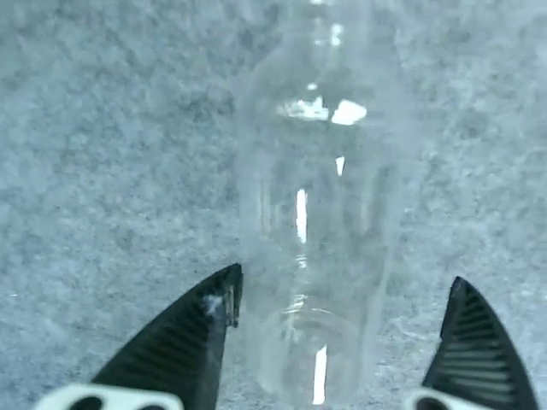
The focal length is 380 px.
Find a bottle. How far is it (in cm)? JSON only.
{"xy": [329, 149], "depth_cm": 11.6}
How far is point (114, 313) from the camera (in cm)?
15.8
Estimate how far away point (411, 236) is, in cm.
12.8
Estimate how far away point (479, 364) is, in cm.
8.0
